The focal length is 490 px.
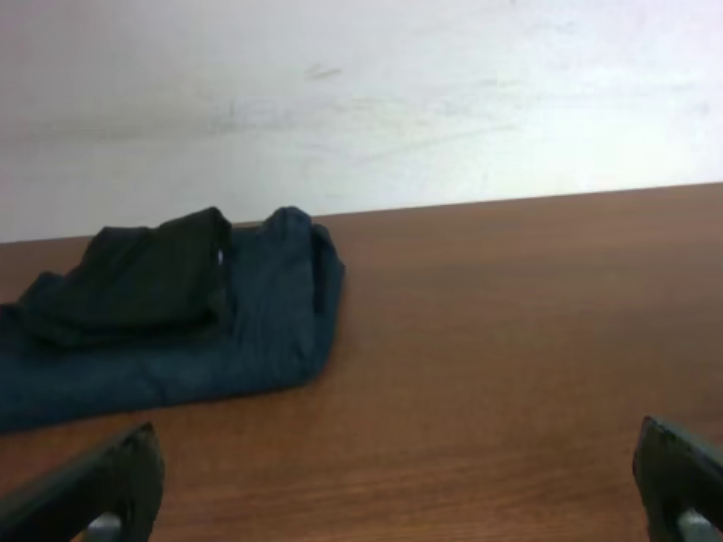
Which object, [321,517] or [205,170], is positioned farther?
[205,170]

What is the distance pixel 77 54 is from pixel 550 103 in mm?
532

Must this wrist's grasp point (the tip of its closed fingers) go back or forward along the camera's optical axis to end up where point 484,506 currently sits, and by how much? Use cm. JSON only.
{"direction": "forward", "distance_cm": 16.4}

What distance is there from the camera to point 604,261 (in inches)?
18.26

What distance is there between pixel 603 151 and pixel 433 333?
367mm

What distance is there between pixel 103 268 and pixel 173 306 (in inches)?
3.51

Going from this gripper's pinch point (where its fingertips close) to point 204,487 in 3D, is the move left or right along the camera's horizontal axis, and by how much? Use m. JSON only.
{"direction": "left", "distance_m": 0.099}

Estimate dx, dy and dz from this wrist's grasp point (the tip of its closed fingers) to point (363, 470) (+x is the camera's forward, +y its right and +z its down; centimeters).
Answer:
(19.6, -0.5, 8.5)

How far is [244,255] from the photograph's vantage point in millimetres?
458

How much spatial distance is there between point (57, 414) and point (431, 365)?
10.22 inches

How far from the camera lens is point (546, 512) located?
0.252 meters

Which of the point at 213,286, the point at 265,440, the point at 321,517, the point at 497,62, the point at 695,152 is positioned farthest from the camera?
the point at 695,152

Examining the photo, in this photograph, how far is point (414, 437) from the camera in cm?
30.8

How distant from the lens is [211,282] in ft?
1.287

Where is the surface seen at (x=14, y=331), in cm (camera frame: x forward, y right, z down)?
(36.4, -24.4, 4.3)

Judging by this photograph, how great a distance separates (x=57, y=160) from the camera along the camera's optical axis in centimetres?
61.3

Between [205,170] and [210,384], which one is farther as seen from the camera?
[205,170]

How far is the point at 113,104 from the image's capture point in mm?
579

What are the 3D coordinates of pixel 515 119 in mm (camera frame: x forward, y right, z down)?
(571, 185, -181)

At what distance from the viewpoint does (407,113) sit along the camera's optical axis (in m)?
0.573

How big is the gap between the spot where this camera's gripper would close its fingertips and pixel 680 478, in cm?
4.9

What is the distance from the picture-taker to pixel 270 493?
28.6cm

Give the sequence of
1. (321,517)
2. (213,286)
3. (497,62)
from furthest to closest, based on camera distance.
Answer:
(497,62) > (213,286) > (321,517)

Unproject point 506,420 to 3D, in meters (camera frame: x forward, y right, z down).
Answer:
(0.309, 0.094, 0.097)

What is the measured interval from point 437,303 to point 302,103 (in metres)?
0.294

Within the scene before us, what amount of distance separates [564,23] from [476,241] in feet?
0.852

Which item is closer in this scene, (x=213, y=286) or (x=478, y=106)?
(x=213, y=286)
